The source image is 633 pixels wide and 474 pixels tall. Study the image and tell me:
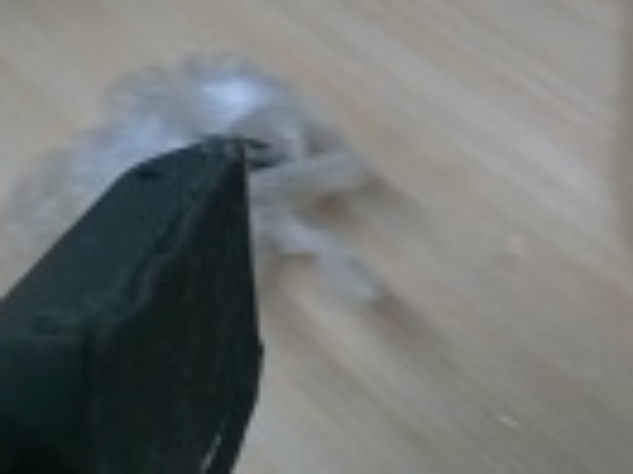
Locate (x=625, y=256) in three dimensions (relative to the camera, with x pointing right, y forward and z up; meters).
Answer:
(0.074, 0.242, -0.005)

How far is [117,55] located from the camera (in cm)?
29.9

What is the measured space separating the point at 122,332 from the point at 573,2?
0.235 m

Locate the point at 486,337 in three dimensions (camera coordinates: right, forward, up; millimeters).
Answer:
(39, 238, -23)

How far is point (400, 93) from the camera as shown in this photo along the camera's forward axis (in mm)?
275

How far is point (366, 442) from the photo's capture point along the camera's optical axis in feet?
0.761

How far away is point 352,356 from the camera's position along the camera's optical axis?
0.242 m

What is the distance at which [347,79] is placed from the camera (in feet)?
0.920

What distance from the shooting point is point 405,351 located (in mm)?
240

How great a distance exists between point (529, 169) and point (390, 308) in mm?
50

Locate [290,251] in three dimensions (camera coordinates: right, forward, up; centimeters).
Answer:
(-0.5, 25.7, -0.3)

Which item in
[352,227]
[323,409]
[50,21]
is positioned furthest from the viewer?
[50,21]

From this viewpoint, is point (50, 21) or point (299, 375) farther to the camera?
point (50, 21)

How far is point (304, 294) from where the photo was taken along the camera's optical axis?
252mm

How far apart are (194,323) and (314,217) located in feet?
0.582

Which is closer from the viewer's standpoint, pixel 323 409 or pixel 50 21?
pixel 323 409

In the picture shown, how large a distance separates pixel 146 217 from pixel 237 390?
0.019 m

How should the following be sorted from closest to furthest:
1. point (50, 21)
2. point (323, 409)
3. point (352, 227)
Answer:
point (323, 409) → point (352, 227) → point (50, 21)

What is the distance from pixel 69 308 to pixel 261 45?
0.744 ft

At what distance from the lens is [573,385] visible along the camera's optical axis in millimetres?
229

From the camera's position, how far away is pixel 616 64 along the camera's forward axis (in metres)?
0.268
